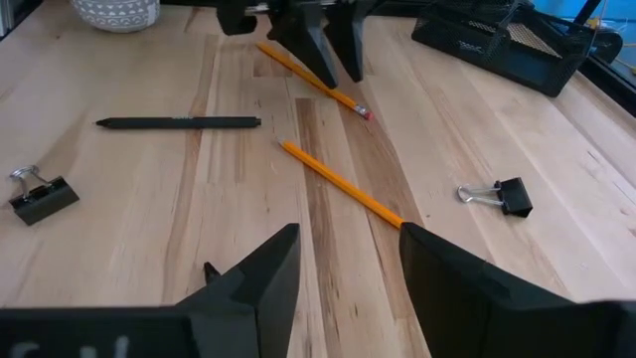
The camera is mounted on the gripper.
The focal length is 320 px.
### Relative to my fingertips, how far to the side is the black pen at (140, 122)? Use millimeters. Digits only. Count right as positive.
-171

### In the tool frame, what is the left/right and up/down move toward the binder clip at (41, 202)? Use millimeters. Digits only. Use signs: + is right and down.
(-199, 34)

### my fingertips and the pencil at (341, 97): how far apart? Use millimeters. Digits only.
250

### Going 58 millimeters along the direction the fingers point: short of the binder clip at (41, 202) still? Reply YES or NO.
YES

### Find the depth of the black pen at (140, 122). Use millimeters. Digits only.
280

